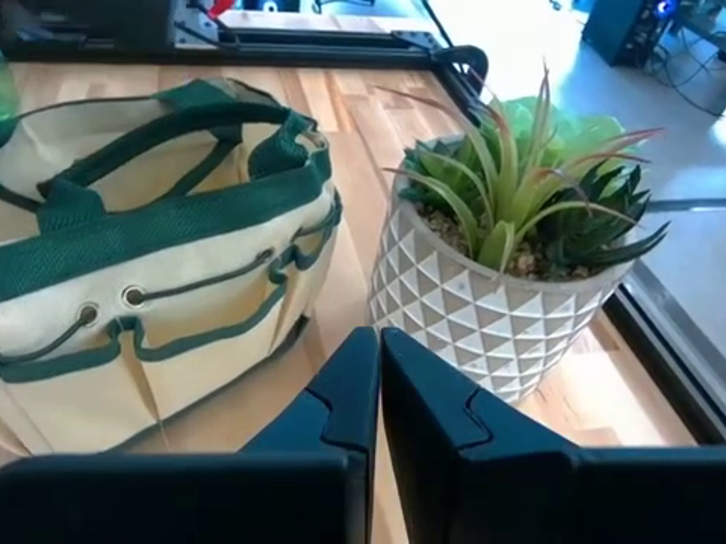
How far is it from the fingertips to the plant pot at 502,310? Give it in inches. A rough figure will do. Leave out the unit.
5
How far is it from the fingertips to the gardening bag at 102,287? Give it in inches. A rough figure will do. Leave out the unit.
5
